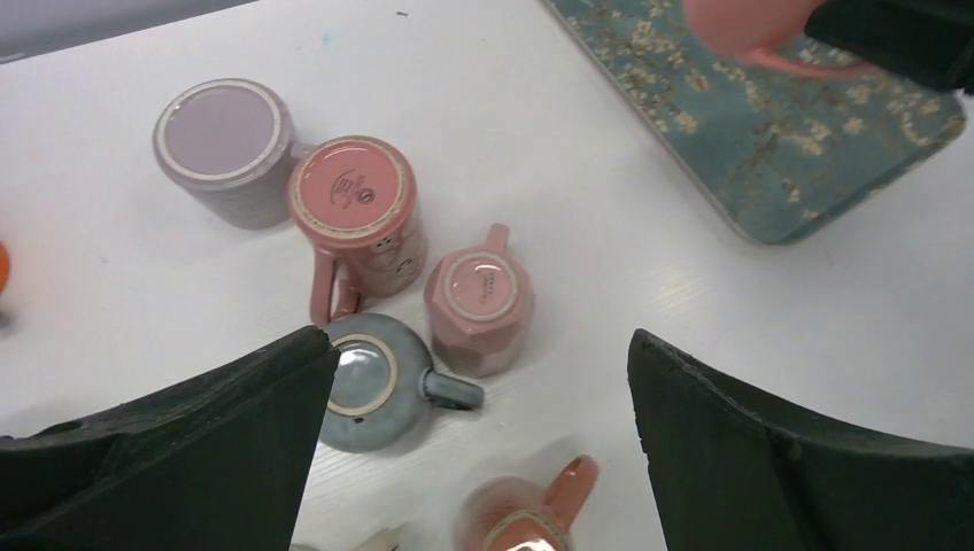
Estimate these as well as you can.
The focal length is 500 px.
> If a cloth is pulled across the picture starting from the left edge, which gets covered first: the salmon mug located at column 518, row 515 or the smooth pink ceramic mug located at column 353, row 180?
the smooth pink ceramic mug
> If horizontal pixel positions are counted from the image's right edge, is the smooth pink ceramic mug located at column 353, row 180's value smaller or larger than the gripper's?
larger
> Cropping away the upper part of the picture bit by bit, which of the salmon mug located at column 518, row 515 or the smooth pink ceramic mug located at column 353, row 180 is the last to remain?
the salmon mug
